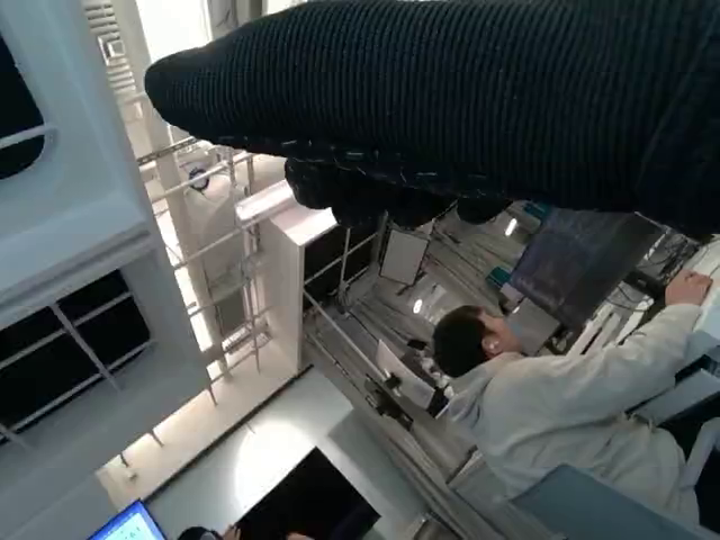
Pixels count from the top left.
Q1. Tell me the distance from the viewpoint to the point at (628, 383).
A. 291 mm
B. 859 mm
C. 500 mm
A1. B

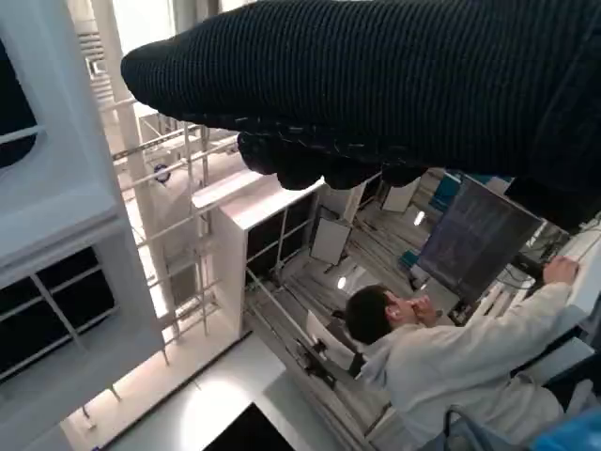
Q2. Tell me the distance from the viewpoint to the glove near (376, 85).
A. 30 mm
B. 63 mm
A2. B

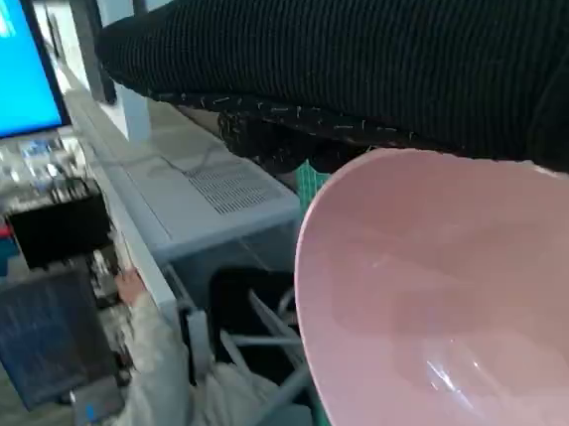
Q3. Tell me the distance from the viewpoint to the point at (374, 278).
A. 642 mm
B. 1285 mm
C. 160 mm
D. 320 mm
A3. C

